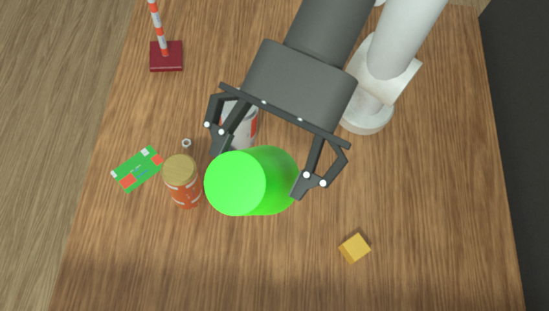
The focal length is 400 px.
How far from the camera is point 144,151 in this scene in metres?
0.745

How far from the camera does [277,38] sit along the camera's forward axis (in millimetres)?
876

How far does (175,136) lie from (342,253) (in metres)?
0.374

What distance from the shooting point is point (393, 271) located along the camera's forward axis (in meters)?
0.696

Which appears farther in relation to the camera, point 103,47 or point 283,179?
point 103,47

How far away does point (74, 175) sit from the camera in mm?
1499

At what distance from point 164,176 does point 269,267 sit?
0.239 m

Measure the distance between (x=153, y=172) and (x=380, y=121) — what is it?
438 mm

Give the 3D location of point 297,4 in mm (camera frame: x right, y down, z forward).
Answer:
(53, -345, 920)

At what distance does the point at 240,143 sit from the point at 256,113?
0.086 metres

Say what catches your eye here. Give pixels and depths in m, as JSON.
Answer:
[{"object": "card", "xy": [138, 169], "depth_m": 0.730}, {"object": "cube", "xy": [354, 248], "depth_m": 0.670}, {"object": "can", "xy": [182, 180], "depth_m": 0.590}, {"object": "cup", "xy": [251, 181], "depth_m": 0.300}]

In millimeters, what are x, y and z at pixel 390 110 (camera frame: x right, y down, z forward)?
(225, -88, 785)

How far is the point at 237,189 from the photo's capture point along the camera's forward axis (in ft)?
0.990

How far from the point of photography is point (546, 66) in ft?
2.436

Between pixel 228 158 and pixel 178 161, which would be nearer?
pixel 228 158

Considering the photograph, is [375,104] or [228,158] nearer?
[228,158]

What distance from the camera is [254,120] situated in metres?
0.679

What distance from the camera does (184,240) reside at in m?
0.688
